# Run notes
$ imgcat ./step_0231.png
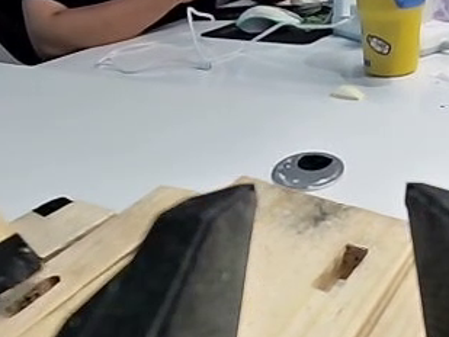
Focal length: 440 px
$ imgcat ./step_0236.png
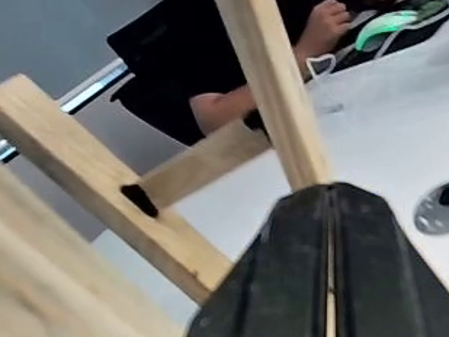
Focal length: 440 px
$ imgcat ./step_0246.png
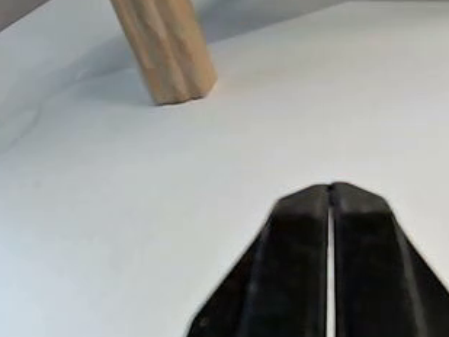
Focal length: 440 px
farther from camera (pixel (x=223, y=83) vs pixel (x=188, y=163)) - pixel (x=223, y=83)
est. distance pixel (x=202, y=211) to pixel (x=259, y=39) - 145 mm
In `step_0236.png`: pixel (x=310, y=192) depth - 87 mm
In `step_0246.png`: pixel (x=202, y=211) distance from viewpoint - 178 mm
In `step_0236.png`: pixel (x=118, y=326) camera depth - 142 mm
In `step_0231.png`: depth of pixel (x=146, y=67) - 696 mm
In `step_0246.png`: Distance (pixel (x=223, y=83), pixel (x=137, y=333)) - 151 mm
